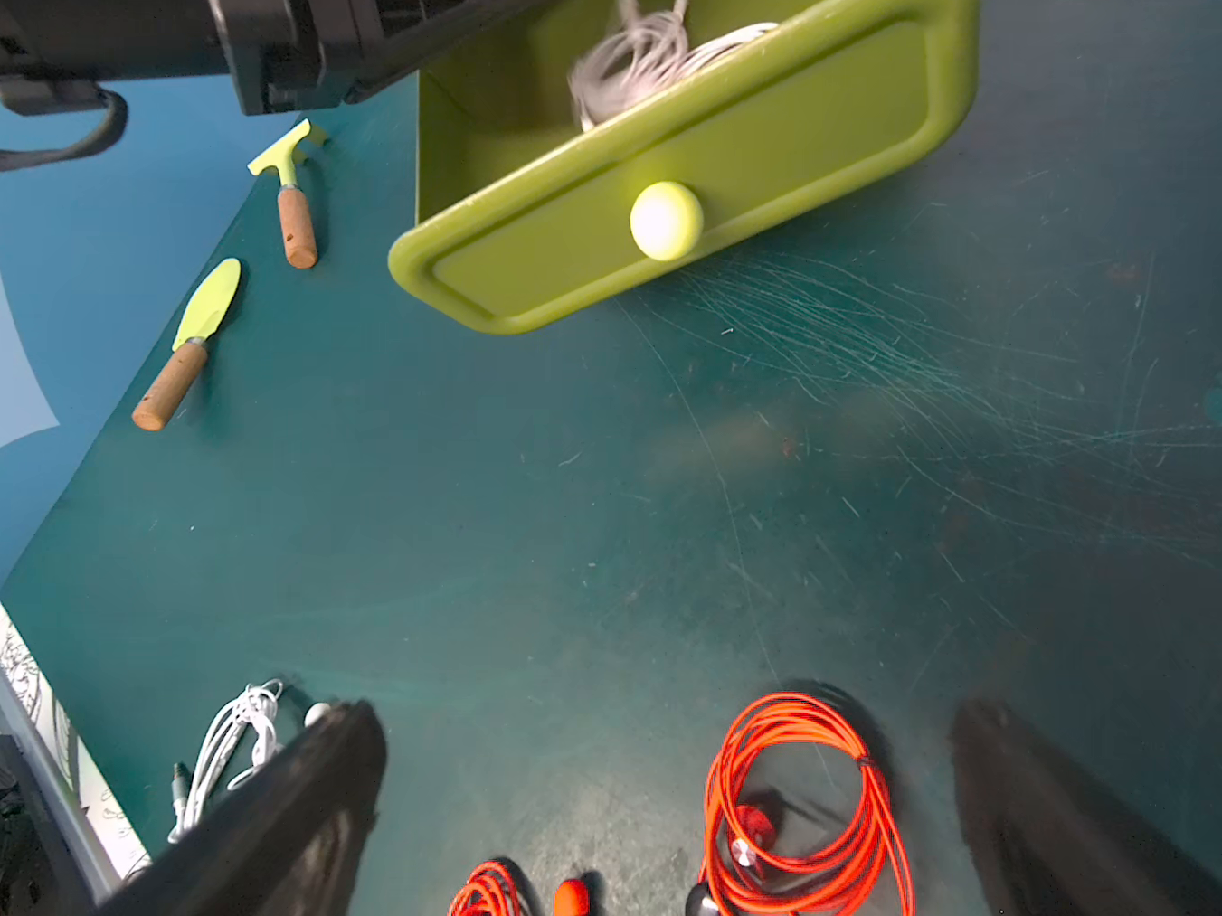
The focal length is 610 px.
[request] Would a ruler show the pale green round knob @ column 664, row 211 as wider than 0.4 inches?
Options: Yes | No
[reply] Yes
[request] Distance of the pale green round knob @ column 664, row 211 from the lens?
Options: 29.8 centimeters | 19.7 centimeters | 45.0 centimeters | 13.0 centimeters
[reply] 19.7 centimeters
